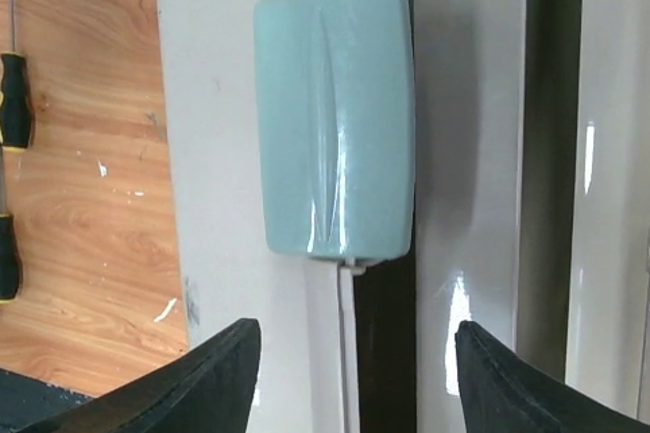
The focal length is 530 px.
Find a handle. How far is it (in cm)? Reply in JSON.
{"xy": [15, 119], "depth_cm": 45.5}
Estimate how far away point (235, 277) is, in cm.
22.9
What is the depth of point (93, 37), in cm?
44.3
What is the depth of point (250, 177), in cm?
21.4
